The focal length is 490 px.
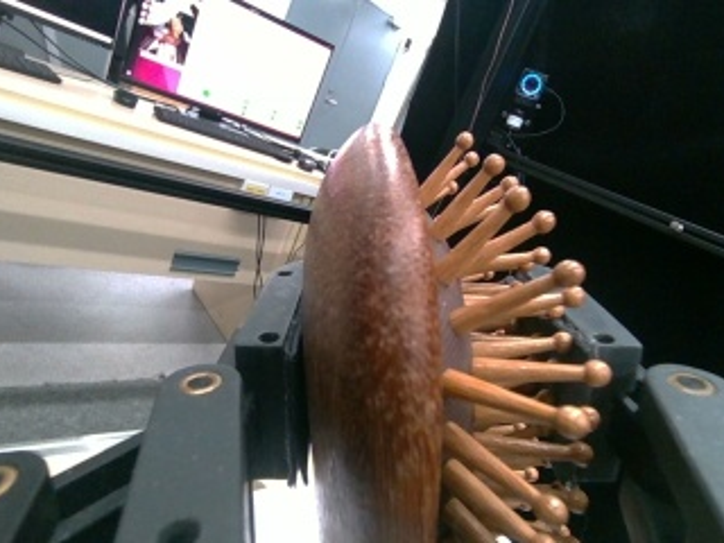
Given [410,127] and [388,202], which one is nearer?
[388,202]

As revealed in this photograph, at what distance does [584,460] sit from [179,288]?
7.258ft

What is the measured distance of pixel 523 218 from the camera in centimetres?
140.2

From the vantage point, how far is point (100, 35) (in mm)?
1416

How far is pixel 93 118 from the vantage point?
1153 millimetres

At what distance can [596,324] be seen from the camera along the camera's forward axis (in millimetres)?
87

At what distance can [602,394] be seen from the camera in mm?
81

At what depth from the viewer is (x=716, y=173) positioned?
3.359 ft

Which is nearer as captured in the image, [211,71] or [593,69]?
[593,69]

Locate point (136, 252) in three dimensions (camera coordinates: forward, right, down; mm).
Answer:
(1391, -638, -55)

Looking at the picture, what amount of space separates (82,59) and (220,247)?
82.1 cm

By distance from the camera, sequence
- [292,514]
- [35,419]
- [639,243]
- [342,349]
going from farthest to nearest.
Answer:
[35,419] > [639,243] > [292,514] > [342,349]

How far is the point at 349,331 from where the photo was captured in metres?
0.067

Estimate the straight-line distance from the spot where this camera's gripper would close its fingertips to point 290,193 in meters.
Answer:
1.410

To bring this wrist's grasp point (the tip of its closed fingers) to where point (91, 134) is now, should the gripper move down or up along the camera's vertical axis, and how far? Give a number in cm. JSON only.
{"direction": "up", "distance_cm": 32.2}

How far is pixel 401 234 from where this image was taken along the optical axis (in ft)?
0.234

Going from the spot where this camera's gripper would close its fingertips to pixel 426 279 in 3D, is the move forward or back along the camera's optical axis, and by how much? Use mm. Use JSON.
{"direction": "back", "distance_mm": 43}

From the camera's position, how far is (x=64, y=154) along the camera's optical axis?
885mm

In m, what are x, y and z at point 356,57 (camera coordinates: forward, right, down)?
(4.942, -0.058, -2.159)

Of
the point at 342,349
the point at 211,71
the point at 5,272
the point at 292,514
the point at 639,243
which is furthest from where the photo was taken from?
the point at 5,272

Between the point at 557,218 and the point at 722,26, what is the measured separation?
1.736 feet

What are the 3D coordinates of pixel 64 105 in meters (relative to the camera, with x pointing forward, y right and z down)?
(1.135, -0.690, -0.386)

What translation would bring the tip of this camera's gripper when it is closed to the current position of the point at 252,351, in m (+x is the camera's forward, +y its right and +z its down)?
(-0.033, -0.028, 0.006)

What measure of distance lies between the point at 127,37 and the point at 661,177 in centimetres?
147.6

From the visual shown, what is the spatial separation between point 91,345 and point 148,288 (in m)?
0.486

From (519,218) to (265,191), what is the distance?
2.418ft
